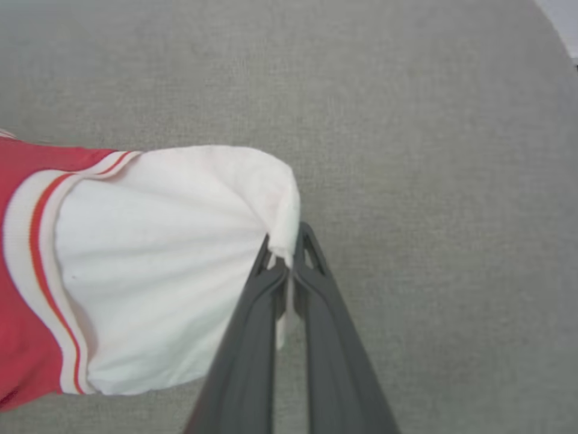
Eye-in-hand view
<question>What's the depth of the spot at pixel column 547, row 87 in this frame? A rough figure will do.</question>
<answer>about 23 centimeters</answer>
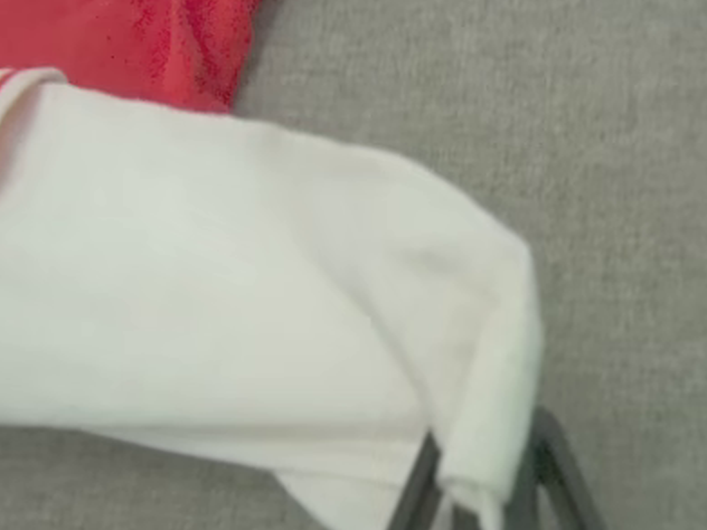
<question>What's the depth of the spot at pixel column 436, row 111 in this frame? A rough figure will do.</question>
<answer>about 20 centimeters</answer>
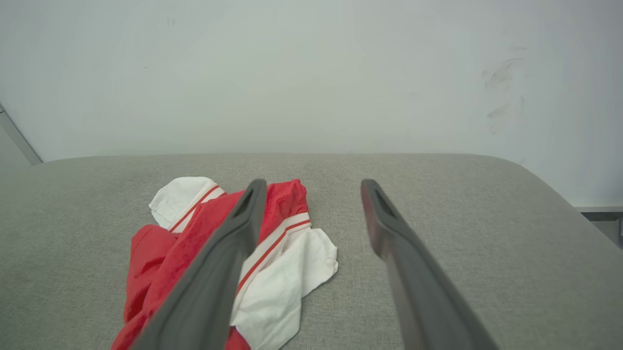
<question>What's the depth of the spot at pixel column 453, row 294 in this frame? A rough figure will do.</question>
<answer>about 6 centimeters</answer>
